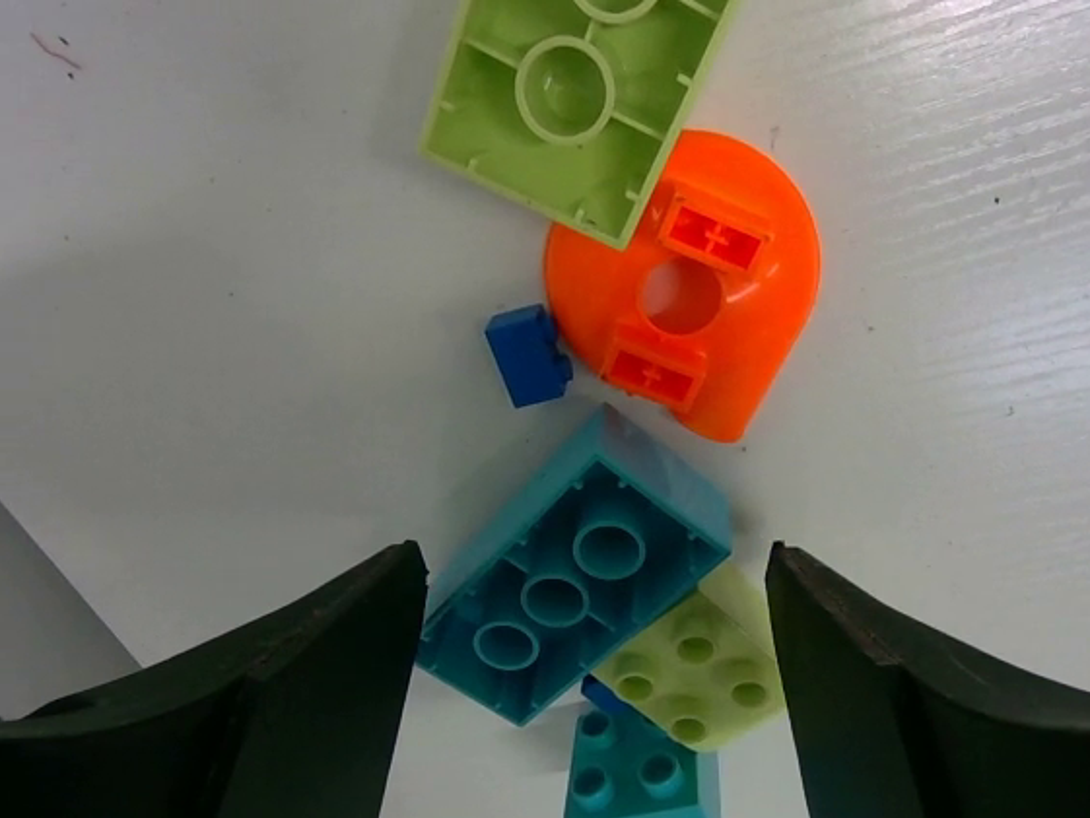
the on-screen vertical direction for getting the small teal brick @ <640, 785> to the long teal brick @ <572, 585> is up
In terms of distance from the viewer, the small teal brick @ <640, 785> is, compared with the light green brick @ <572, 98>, farther.
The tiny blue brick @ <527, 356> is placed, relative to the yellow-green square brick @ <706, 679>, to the left in this shot.
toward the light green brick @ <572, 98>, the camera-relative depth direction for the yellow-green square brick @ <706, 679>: closer
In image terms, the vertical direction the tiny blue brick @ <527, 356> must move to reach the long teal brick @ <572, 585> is down.
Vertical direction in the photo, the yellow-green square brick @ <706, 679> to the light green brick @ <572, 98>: up.
